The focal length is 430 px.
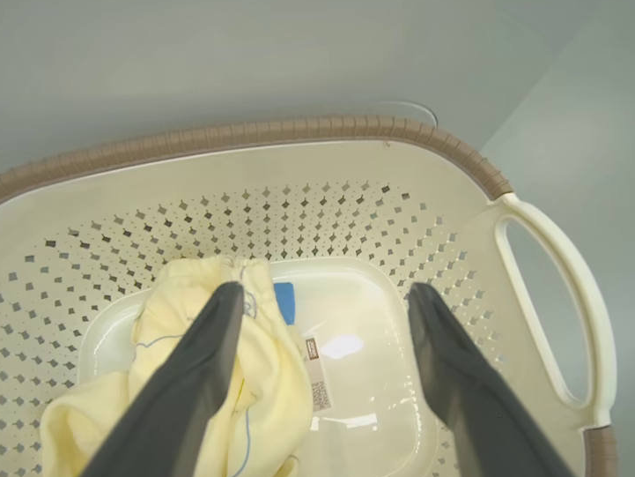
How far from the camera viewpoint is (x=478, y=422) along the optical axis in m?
0.068

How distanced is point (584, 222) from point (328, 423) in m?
0.305

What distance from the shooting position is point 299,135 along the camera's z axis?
23.9cm

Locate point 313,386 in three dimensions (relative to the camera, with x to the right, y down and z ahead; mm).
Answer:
(-2, 109, 319)

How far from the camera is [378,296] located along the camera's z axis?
0.349 m

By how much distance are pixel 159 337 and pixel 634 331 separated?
39.0cm

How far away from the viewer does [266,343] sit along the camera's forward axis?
10.11 inches

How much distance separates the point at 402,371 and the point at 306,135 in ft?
0.639

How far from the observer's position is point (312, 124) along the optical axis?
0.789ft

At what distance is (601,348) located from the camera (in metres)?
0.175

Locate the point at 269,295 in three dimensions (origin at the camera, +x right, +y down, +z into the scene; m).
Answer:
(-0.028, 0.035, 0.261)

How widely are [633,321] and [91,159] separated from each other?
0.441 m

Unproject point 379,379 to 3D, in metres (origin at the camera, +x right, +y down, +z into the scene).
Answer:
(0.047, 0.106, 0.325)

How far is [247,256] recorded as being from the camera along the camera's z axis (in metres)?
0.323

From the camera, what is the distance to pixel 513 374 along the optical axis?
22.3 centimetres

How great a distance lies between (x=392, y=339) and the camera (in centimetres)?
33.8

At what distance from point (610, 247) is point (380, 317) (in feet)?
0.792
